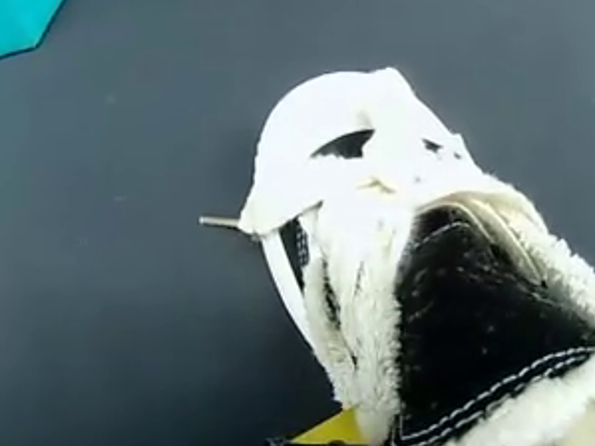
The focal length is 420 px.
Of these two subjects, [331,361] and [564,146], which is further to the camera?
[564,146]

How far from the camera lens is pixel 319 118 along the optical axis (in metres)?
0.150

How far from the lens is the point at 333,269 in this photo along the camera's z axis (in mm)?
118

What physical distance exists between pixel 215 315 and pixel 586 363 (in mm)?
153

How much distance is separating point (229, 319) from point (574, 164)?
0.690 ft

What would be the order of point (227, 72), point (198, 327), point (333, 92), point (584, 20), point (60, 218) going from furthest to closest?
point (584, 20), point (227, 72), point (60, 218), point (198, 327), point (333, 92)

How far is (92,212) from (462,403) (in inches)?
7.80

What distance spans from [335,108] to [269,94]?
3.47 inches

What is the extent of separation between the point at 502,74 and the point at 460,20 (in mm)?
53

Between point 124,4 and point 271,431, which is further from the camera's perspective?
point 124,4

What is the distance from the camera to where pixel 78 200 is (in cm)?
20.6

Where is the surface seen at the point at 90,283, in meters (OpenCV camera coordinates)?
(-0.104, 0.027, 0.189)

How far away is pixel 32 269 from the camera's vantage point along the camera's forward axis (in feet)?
0.632

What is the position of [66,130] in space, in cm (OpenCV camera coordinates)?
(-14.2, -5.6, 22.4)

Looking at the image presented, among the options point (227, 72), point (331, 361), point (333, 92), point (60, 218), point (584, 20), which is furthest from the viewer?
point (584, 20)

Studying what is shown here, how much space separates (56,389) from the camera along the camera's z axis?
0.171m

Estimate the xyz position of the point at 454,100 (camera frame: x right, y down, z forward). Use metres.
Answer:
(0.088, -0.073, 0.225)

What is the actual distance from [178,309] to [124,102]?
12.8 centimetres

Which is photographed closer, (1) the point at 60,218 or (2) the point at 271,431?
(2) the point at 271,431

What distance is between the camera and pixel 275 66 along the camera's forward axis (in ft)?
0.770

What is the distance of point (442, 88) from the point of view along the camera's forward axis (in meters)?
0.229

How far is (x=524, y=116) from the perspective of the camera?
8.73 inches

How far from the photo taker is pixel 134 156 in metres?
0.215
